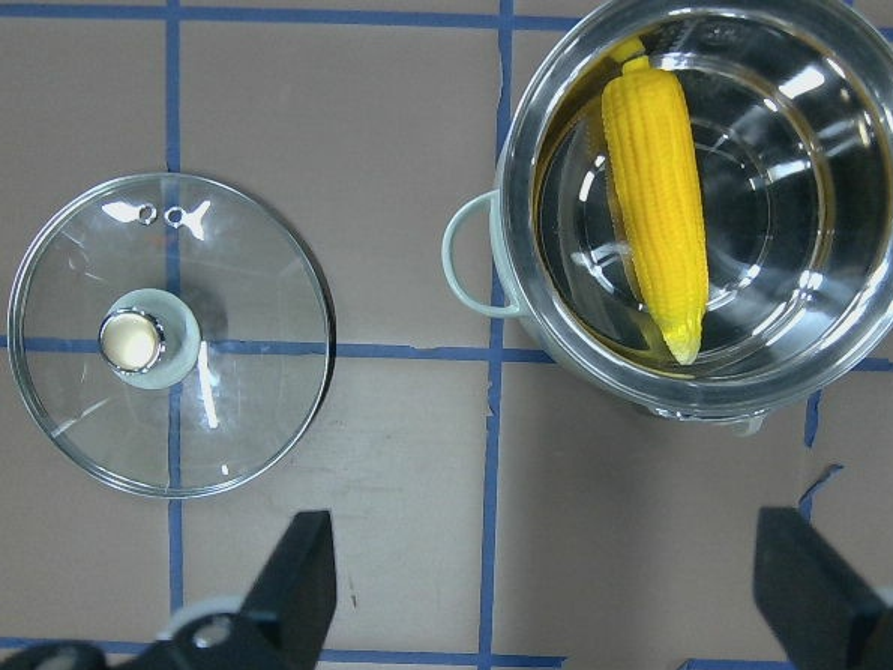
Does the TCP fall short of the lid at pixel <170, 353> after 0.1 m along its heading? Yes or no?
Answer: Yes.
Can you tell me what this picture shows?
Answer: Seen from above between dark gripper fingers, a shiny pot holding a yellow corn cob sits on a taped surface, with a clear glass lid lying to its left.
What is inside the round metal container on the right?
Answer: A yellow ear of corn is lying in it.
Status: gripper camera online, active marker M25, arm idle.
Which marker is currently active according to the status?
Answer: Marker M25
Do we move right or left to line up with the lid at pixel <170, 353>?
Answer: left
how do i move the hand so it points straight at the corn at pixel <661, 226>, left/right and up/down
Report lengths in m. Number only. Use signs: + is right and down.
Answer: (+0.083, -0.062)
by how far is the pot at pixel <511, 241> above or below the gripper axis in the wrist cam image
Report lengths in m. Number only. Positive means down.
Answer: -0.054
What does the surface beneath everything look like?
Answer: It is a flat grey-beige surface marked with a grid of blue tape lines.
